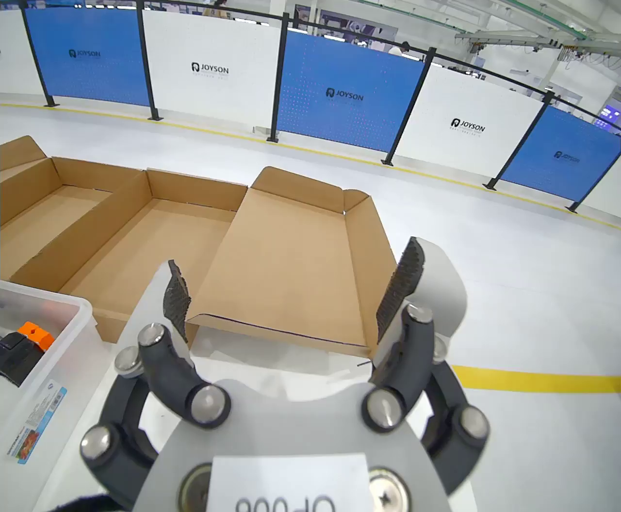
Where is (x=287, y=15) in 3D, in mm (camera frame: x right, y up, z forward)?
(-122, 2169, 2094)

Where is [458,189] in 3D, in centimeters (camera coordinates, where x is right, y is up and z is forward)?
(176.1, 63.7, 254.8)

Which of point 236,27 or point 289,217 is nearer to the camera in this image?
point 289,217

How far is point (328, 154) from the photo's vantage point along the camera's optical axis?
262.1 centimetres

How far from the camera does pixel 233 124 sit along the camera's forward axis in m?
2.688

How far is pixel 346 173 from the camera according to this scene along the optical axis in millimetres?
2333

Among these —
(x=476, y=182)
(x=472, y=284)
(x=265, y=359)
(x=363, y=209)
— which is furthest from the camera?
(x=476, y=182)

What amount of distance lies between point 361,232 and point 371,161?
2556 mm

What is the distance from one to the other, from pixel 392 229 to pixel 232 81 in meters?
2.231

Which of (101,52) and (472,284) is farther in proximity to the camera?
(101,52)

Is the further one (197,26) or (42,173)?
(197,26)

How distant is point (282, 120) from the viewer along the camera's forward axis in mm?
2632

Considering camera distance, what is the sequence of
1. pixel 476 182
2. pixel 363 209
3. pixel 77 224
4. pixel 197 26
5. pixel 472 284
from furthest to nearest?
pixel 476 182 → pixel 197 26 → pixel 472 284 → pixel 363 209 → pixel 77 224

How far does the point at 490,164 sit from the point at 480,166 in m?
0.120

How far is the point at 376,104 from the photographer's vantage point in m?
2.467

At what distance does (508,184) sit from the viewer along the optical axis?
9.482 ft

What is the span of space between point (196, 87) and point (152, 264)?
9.327ft

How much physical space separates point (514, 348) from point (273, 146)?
2543mm

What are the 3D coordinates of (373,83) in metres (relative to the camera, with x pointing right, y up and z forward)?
(0.746, 1.675, 2.345)

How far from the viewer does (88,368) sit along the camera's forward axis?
222 mm

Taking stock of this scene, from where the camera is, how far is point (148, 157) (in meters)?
1.898

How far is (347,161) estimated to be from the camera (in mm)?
2577

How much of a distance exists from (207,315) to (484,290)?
5.458ft
